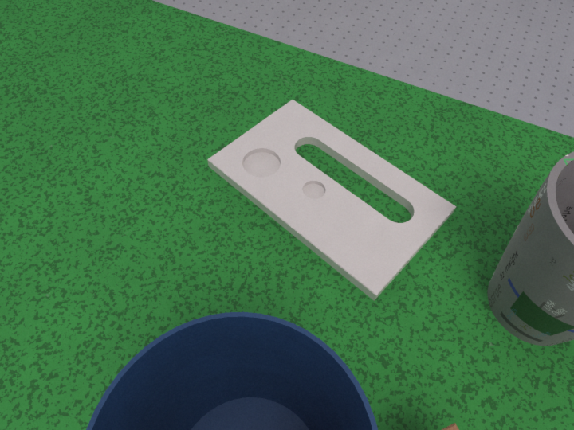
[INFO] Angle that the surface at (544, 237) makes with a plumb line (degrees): 4
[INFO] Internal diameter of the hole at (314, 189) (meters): 0.016
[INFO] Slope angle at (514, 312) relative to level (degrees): 81
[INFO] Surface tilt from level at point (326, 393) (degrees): 86
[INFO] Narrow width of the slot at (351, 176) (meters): 0.022
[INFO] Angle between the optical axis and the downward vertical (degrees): 34
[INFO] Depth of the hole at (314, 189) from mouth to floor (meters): 0.004
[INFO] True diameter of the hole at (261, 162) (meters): 0.028
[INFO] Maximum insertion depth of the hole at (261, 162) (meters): 0.005
